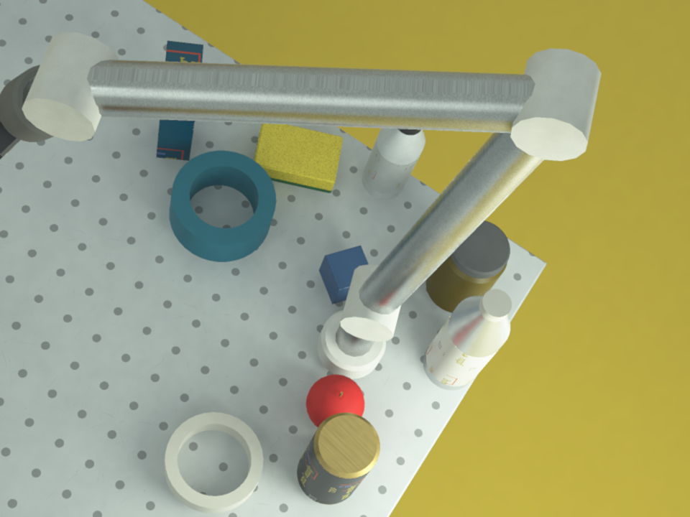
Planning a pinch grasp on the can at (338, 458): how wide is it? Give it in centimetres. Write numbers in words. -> six centimetres
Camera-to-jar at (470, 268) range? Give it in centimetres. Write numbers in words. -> one hundred thirty-seven centimetres
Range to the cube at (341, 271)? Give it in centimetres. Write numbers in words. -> one hundred forty-two centimetres
